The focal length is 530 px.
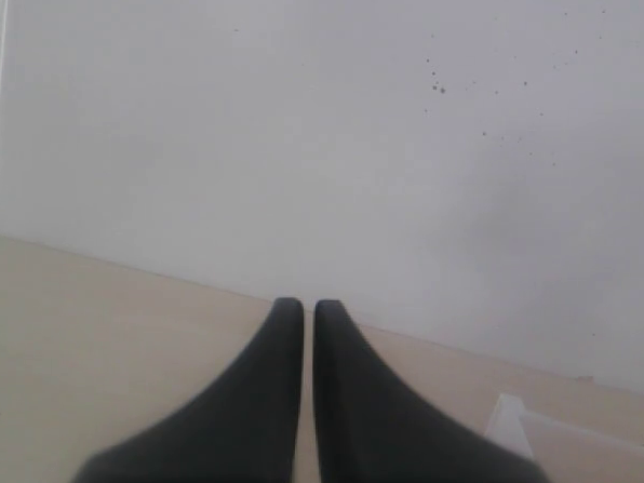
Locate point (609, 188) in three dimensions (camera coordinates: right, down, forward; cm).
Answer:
(33.7, -6.2, 62.9)

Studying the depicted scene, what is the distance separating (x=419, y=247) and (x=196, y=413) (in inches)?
25.09

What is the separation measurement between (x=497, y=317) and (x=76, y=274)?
1.802 feet

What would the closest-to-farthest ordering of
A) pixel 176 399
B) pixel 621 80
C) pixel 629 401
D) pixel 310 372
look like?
pixel 310 372 → pixel 176 399 → pixel 621 80 → pixel 629 401

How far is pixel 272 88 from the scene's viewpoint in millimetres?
635

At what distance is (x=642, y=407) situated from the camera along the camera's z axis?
684 mm

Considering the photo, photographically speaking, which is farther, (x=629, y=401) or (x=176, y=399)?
(x=629, y=401)

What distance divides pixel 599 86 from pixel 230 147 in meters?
0.432

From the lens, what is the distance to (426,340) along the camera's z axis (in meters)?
0.733

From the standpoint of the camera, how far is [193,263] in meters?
0.736

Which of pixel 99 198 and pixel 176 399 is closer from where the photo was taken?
pixel 176 399

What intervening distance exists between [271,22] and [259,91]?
0.264 feet

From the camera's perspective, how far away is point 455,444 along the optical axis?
6.3 centimetres

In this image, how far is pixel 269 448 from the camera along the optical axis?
6.0cm

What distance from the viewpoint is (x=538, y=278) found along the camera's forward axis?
68.3 centimetres

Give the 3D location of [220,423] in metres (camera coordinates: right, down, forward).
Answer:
(-0.013, 0.024, 0.072)

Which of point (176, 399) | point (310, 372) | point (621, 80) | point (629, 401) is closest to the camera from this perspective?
point (310, 372)

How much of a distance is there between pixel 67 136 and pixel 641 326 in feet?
2.537

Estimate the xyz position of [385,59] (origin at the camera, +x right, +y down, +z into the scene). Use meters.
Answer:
(0.073, -0.210, 0.606)

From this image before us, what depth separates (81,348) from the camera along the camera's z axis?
0.535 m

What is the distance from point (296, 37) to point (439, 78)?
172 mm

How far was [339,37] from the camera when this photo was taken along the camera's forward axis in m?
0.603
